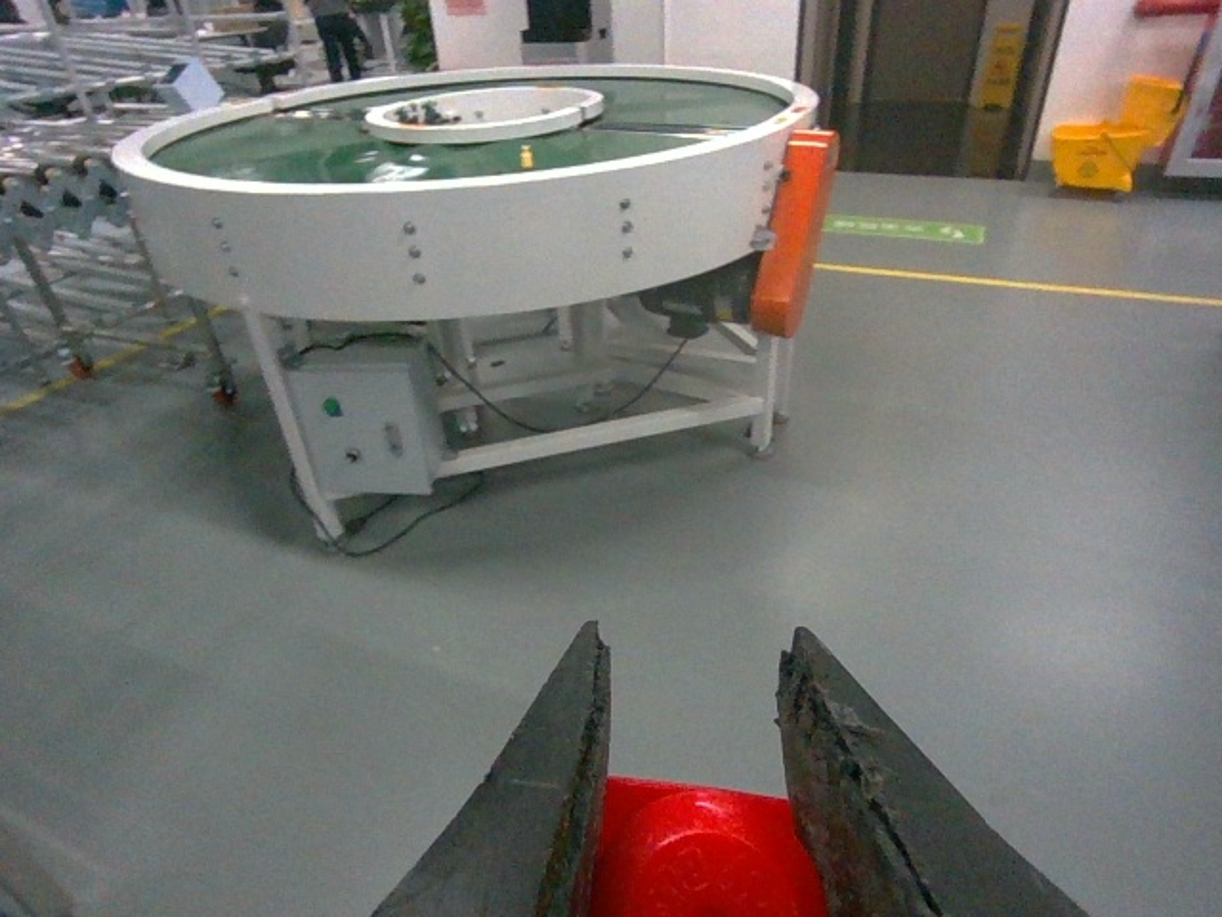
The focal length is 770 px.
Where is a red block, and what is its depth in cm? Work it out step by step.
Pixel: (697, 856)
Edges: (600, 847), (804, 847)
Apparent span = 804 − 600 = 204 px
Physical span ≈ 2.2 cm
Distance = focal length × physical span ÷ apparent span = 770 × 2.2 ÷ 204 = 8.3 cm
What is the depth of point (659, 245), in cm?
145.8
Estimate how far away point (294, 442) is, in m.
1.65
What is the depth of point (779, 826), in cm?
8.4
